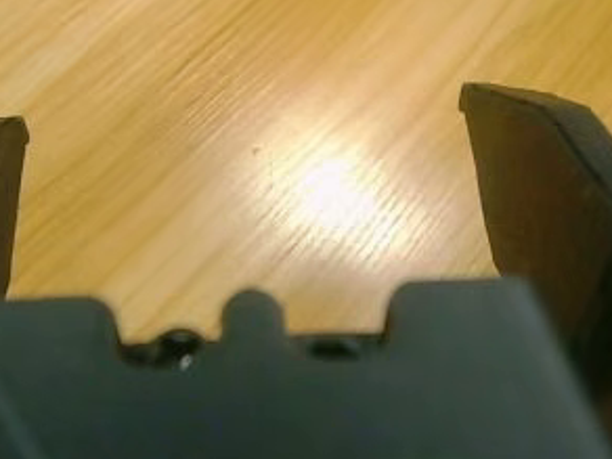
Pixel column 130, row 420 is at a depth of 0.05 metres.
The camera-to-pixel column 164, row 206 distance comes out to 0.25 metres.
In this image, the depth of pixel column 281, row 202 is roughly 0.26 metres.
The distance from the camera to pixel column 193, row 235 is 0.25 metres.
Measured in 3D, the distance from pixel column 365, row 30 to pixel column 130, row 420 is 0.26 metres.
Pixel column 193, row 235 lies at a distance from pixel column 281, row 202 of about 0.04 metres.
